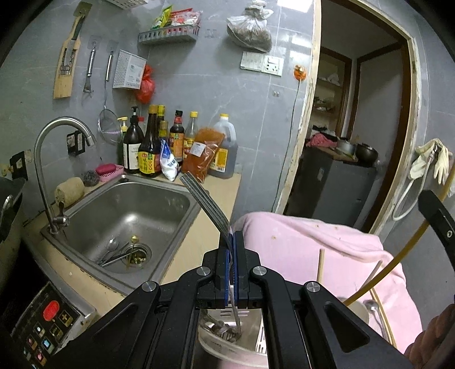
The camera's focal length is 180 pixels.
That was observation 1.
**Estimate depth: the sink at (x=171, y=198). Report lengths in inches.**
22.2 inches

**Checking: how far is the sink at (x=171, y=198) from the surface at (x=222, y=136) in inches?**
11.3 inches

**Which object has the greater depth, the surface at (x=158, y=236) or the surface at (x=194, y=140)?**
The surface at (x=194, y=140)

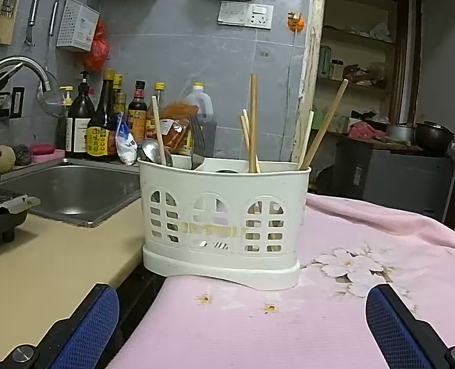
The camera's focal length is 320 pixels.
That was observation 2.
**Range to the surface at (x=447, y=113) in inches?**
54.4 inches

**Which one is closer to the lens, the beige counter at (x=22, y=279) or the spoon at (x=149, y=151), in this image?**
The beige counter

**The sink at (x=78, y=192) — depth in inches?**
31.7 inches

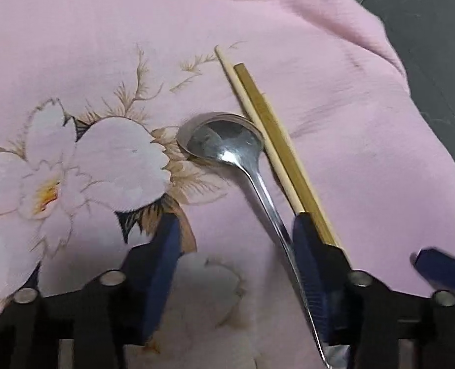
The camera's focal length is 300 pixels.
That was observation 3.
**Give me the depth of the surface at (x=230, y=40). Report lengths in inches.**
7.6 inches

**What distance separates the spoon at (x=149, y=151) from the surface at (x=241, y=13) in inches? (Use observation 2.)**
30.6 inches

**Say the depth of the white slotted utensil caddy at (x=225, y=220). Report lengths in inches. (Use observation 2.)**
12.2 inches

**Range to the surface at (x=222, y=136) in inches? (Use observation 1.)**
24.5 inches

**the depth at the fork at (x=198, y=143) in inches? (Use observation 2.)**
36.3 inches

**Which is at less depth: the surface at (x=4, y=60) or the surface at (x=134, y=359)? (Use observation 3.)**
The surface at (x=134, y=359)

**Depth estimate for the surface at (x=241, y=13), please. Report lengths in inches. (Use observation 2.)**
35.7 inches

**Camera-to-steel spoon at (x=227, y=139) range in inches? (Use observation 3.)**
5.9 inches

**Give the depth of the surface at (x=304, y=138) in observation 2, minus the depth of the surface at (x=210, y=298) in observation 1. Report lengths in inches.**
36.7 inches

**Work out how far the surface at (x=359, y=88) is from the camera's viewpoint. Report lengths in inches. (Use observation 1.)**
48.8 inches

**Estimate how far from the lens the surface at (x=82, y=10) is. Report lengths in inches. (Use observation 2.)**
30.7 inches

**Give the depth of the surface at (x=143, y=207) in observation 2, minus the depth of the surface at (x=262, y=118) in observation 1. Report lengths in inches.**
-12.5 inches

